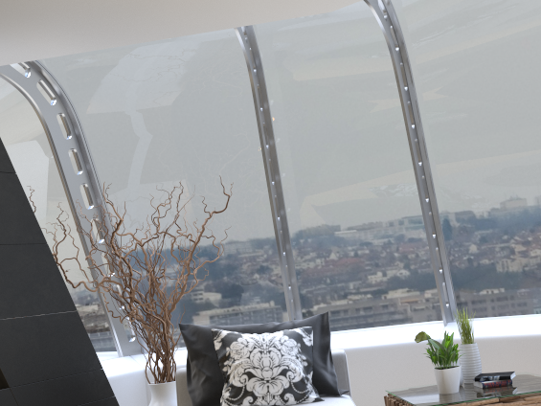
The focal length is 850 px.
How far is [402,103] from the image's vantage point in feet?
20.9

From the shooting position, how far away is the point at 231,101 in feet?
22.5

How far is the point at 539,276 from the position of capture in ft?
20.8

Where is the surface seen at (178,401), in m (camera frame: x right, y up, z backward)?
(-0.61, -1.32, -5.66)

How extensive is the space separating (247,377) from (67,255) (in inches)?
94.3

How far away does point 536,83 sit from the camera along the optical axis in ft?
19.5

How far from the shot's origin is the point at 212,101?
6.89m

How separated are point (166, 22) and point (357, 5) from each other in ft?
5.18

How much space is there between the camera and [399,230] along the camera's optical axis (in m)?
6.87

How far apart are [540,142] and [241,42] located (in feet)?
7.49

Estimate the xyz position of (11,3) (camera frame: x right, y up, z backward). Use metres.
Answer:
(-1.44, 1.11, -4.84)

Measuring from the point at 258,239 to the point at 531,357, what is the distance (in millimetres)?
2406

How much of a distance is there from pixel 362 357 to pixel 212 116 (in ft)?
7.45

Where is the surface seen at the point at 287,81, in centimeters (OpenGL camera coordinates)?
(14, 96, -674)

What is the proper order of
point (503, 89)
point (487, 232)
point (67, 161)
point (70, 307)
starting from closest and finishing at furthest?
point (70, 307), point (503, 89), point (487, 232), point (67, 161)

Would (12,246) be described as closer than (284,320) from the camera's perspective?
Yes

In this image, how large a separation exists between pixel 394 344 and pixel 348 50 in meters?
2.30

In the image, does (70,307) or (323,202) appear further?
(323,202)

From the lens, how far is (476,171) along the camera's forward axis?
6.45 meters

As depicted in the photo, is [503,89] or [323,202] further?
[323,202]

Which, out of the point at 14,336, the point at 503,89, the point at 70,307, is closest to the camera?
the point at 14,336

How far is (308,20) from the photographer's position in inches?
252

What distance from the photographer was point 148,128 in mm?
7018
